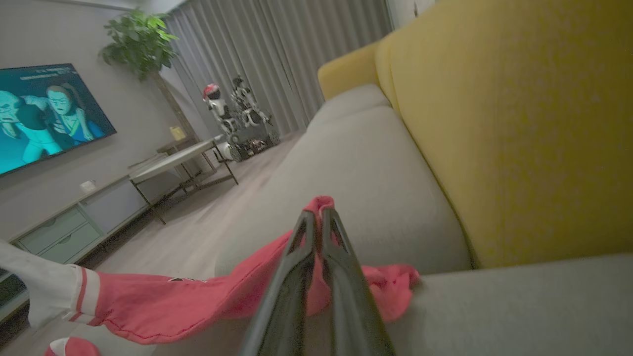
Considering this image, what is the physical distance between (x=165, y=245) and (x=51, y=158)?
4.563 feet

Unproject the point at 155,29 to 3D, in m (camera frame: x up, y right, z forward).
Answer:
(1.956, -1.883, 2.750)

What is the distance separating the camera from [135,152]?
2.714m

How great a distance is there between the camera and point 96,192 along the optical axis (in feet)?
6.395

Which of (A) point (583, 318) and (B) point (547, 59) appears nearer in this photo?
(A) point (583, 318)

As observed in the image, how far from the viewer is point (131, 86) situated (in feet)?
9.323

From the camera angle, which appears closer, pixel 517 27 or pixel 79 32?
pixel 517 27

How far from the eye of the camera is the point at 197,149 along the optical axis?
2066 millimetres

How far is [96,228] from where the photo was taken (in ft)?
6.215

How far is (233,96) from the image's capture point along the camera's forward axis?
331.3 cm

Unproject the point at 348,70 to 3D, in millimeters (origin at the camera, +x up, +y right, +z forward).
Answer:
(1284, 317, 2449)

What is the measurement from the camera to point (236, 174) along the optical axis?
8.847 ft

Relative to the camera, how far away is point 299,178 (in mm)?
753

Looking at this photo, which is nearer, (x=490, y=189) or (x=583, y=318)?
(x=583, y=318)

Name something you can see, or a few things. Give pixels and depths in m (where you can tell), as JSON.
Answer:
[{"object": "garment", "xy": [198, 296]}, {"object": "TV", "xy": [44, 113], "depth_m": 1.939}, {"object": "low table", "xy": [177, 158], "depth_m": 1.939}]

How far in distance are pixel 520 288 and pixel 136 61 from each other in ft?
12.439

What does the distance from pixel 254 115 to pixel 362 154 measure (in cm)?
291.4

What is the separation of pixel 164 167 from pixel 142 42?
186.8 cm
